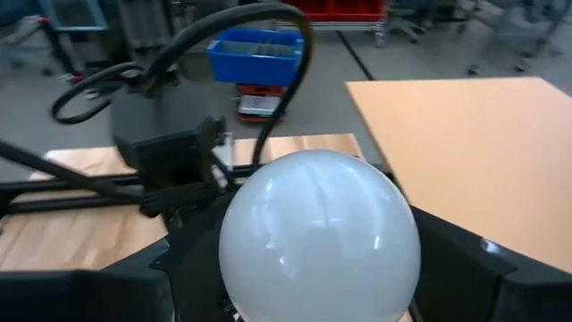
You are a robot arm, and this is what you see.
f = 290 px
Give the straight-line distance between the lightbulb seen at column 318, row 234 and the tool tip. I estimate 3.5 centimeters.
